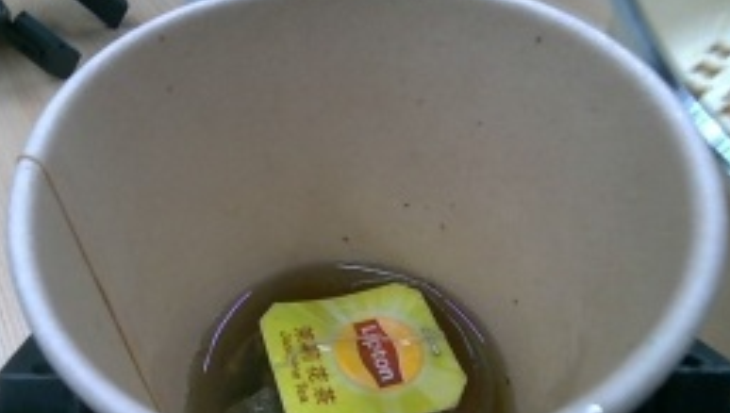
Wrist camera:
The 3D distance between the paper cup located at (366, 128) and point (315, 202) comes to 20 mm.
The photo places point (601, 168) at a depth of 84 mm.
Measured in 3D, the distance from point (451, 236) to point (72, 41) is 369 mm.
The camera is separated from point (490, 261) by 108 mm.
